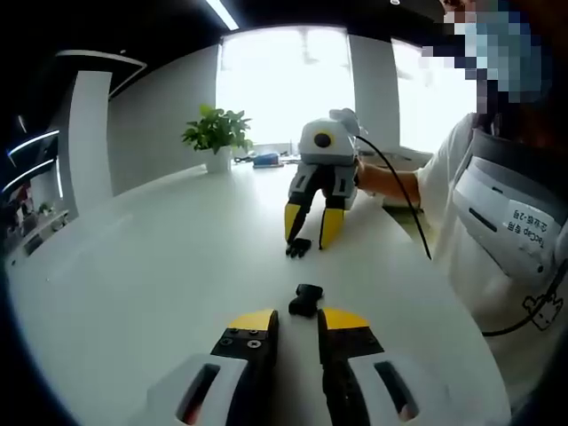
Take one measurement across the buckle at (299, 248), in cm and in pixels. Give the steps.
Real size ≈ 2.7 cm
Endpoints: (287, 248), (310, 248)
Apparent size = 310 − 287 = 23 px
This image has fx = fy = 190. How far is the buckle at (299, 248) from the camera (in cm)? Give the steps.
Depth = focal length × real size ÷ apparent size = 190 × 2.7 ÷ 23 = 22.3 cm
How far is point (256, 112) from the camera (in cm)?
210.1
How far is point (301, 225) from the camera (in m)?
0.236
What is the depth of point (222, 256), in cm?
20.8
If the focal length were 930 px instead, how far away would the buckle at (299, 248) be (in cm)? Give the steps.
Depth = focal length × real size ÷ apparent size = 930 × 2.7 ÷ 23 = 109.2 cm
